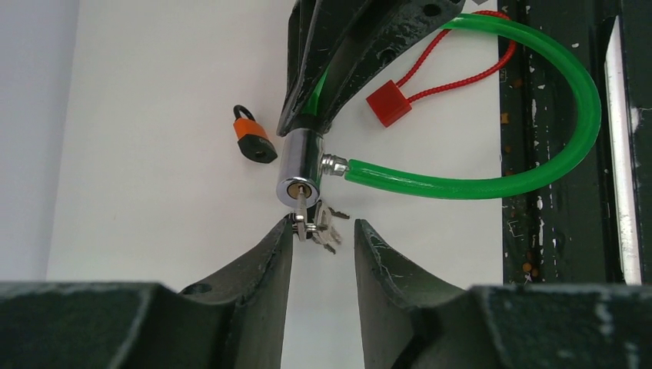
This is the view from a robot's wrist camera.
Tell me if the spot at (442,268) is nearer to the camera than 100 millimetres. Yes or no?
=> No.
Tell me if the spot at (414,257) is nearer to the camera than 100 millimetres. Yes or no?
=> No.
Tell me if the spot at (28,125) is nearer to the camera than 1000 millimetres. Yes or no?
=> Yes.
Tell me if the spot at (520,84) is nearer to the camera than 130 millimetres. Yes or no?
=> No.
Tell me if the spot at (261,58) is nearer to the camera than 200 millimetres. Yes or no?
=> No.
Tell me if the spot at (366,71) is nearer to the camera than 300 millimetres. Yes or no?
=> Yes.
